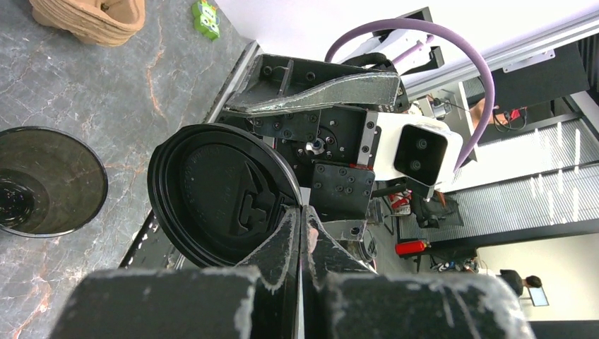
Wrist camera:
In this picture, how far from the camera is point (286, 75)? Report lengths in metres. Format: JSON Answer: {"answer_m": 0.198}
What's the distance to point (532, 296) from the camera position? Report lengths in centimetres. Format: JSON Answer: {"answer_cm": 359.5}
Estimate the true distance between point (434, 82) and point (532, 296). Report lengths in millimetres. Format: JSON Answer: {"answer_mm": 4097}
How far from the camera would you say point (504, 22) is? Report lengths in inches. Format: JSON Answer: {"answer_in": 25.4}
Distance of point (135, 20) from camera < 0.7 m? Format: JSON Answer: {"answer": true}
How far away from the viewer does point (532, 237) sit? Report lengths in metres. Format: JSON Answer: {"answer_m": 3.729}
